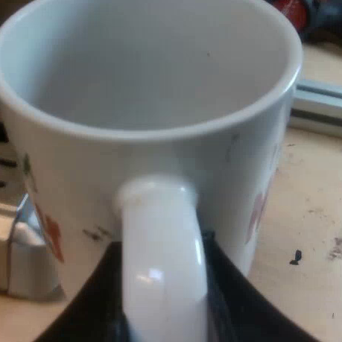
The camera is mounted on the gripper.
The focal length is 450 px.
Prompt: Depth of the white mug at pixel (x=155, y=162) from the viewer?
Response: About 101 millimeters from the camera.

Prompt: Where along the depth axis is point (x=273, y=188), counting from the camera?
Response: 341 millimeters, roughly.

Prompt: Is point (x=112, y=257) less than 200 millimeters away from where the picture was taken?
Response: yes

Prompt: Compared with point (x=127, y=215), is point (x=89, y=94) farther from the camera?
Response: yes

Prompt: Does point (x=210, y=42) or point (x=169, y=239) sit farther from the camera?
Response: That's point (x=210, y=42).

